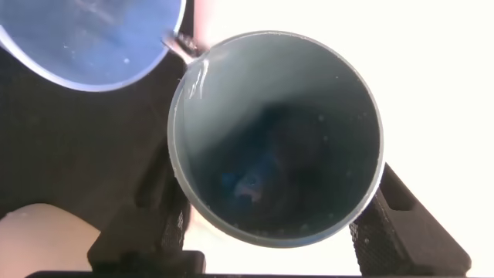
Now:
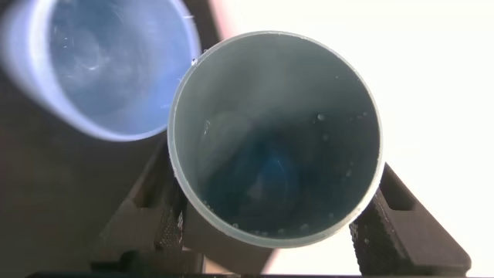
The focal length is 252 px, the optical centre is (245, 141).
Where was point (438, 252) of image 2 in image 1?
on the gripper
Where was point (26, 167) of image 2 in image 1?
out of view
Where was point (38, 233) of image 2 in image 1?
out of view
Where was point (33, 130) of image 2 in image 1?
out of view
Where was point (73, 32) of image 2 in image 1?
out of view
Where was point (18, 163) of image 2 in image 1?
out of view
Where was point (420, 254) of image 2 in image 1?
on the gripper
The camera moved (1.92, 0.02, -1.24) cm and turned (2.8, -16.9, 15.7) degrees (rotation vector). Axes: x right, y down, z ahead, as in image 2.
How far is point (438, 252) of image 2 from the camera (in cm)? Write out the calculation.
Match in image 1: it moves with the camera, so can't triangulate
Depth by eye ~ 6.7 cm
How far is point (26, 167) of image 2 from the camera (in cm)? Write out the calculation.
Match in image 1: out of view, so can't triangulate
Depth by eye ~ 17.6 cm
